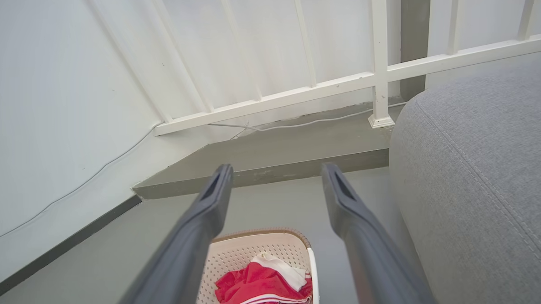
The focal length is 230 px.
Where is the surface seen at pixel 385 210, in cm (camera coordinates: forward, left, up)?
(57.5, -29.9, -15.3)

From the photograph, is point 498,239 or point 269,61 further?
point 269,61

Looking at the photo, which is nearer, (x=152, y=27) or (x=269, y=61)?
(x=152, y=27)

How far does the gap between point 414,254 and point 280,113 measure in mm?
742

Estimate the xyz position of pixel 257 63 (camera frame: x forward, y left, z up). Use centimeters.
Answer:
(93.4, 5.2, 37.1)

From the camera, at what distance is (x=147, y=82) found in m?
0.81

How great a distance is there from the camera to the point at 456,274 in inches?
9.57

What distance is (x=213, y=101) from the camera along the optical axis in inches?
39.37

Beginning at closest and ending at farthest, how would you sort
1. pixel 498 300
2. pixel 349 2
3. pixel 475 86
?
pixel 498 300, pixel 475 86, pixel 349 2

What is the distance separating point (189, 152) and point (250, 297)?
73.4cm

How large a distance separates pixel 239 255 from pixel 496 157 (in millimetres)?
484

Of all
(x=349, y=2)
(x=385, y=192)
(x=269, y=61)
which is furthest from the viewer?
(x=269, y=61)

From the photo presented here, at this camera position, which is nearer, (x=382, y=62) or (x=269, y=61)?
(x=382, y=62)

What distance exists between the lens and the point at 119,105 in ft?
2.62

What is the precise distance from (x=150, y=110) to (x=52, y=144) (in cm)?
33.5

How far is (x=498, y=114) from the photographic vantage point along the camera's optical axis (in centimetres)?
26.3

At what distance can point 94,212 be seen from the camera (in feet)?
2.83

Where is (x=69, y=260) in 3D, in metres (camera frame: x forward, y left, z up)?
(0.786, 0.751, -0.407)

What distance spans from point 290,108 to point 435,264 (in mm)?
813

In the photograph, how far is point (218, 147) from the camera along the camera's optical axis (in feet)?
3.28

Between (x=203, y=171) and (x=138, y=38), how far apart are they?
20.72 inches

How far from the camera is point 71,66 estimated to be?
68.3cm

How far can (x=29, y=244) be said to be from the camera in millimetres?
763
